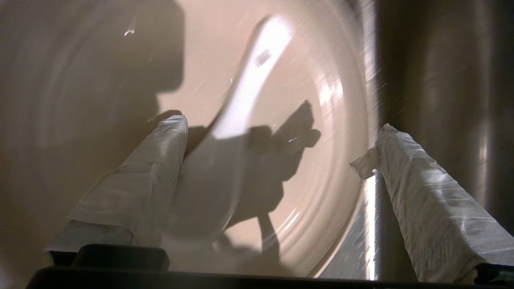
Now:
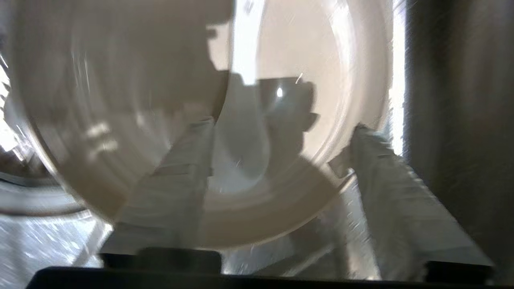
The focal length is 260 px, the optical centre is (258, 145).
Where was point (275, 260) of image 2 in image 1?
out of view
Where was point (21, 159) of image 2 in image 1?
out of view
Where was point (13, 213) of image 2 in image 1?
out of view
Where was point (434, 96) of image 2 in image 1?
hidden
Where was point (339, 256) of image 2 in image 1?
out of view
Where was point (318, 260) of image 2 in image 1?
out of view
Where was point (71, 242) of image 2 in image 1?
out of view
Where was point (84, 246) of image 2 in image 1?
out of view
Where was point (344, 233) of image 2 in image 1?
out of view
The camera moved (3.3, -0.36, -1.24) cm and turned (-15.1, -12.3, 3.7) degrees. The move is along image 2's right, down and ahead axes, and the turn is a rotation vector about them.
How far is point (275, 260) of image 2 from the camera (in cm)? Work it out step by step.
In image 1: out of view, so can't triangulate
Depth ≈ 21.9 cm
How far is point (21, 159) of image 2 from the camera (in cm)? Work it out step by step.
In image 1: out of view, so can't triangulate
Depth ≈ 14.2 cm
